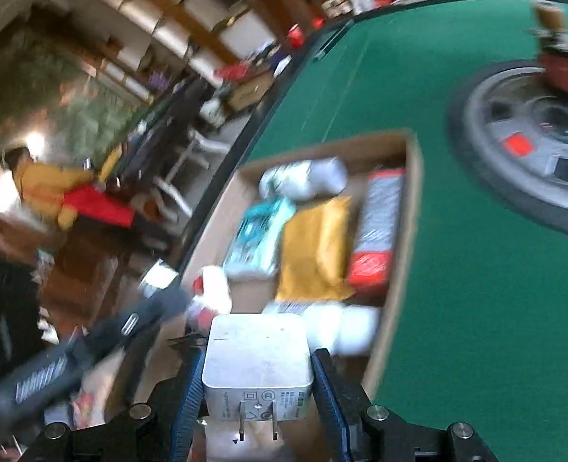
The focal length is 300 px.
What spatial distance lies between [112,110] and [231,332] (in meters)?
3.34

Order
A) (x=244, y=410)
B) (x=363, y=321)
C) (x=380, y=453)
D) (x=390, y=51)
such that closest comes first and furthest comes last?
1. (x=380, y=453)
2. (x=244, y=410)
3. (x=363, y=321)
4. (x=390, y=51)

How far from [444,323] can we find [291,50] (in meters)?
2.29

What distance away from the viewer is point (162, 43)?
7.786ft

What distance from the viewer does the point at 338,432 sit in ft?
0.23

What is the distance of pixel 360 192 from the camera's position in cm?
24.2

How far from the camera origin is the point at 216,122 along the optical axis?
9.399ft

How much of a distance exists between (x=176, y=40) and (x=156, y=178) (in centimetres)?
175.5

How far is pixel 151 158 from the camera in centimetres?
148.3

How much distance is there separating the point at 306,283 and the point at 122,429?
160mm

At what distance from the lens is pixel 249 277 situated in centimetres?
24.9

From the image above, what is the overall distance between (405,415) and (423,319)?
2.31 inches

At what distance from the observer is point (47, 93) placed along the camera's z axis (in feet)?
6.79

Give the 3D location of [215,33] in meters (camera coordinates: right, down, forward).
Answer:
(-0.575, -1.925, 2.314)

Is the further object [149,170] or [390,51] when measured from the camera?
[149,170]

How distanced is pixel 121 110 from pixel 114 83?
0.36 metres

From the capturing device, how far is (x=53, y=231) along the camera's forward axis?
219.8 cm

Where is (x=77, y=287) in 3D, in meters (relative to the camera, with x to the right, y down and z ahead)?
(-1.777, 0.428, 2.072)

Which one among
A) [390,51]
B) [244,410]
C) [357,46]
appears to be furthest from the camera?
[357,46]

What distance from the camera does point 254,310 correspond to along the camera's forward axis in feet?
0.77

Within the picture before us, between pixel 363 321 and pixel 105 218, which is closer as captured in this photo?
pixel 363 321

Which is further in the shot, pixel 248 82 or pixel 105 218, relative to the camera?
pixel 248 82

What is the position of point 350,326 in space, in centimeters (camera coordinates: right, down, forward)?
(3.7, 5.1, 15.3)
